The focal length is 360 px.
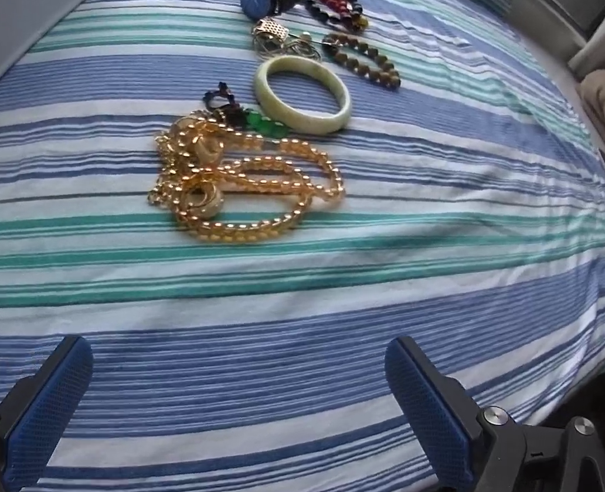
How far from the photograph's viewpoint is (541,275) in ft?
0.970

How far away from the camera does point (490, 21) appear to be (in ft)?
2.010

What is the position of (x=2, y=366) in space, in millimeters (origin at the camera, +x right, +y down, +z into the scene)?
(-140, 61, 122)

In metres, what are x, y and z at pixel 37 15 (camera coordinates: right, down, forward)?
(-0.196, -0.182, 0.181)

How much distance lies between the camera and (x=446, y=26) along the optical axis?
460mm

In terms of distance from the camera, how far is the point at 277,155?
0.230m

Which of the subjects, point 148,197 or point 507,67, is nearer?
point 148,197

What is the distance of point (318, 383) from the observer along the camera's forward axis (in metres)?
0.182

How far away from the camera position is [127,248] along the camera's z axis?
0.563ft

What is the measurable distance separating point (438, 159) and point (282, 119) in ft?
0.473

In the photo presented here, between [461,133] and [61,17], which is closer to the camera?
[61,17]

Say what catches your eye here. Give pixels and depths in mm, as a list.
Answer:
- striped bedspread (241, 318): 181 mm

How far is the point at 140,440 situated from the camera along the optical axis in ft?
0.452

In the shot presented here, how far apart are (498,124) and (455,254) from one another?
0.229 meters

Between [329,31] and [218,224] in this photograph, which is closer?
[218,224]

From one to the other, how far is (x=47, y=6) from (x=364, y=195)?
29.1 cm

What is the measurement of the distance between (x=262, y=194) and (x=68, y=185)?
0.379ft

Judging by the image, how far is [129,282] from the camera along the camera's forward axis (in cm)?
16.5
